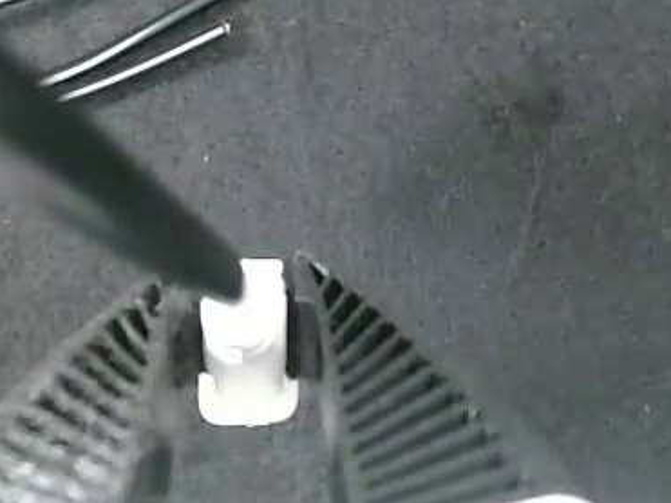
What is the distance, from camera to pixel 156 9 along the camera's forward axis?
193 mm

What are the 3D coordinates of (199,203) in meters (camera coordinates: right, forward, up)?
(-0.032, 0.190, 0.011)

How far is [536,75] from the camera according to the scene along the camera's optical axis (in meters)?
0.179

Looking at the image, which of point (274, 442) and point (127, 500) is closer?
point (127, 500)

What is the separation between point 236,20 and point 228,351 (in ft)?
0.327

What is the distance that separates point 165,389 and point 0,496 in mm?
23

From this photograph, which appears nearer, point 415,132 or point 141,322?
point 141,322

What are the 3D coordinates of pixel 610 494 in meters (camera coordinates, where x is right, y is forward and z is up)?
(0.055, 0.173, -0.048)

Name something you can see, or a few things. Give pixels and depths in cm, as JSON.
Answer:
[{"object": "small white plug", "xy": [246, 373], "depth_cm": 12.2}]

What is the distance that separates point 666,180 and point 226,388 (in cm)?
10.5

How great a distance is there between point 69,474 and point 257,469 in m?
0.100

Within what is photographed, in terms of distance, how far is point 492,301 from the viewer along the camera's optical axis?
0.179m

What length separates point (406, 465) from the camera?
9.2cm

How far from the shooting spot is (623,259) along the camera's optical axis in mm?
175

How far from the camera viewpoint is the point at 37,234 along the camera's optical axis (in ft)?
0.640

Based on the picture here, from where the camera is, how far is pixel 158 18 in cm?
19.1

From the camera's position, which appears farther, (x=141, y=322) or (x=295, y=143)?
(x=295, y=143)

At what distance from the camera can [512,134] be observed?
17.9 centimetres
